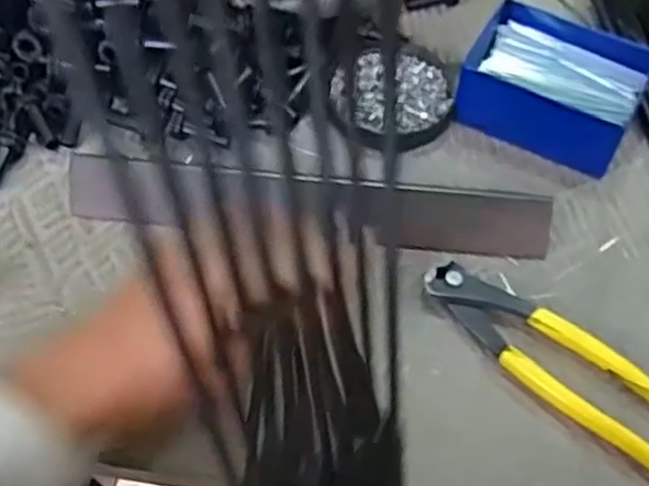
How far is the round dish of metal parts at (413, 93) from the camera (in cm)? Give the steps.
Opposite edges: (330, 98), (453, 98)
Actual size ≈ 8.2 cm
Apparent size = 453 − 330 = 123 px
Focal length ≈ 720 px
Distance from the camera = focal length × actual size ÷ apparent size = 720 × 8.2 ÷ 123 = 48.0 cm
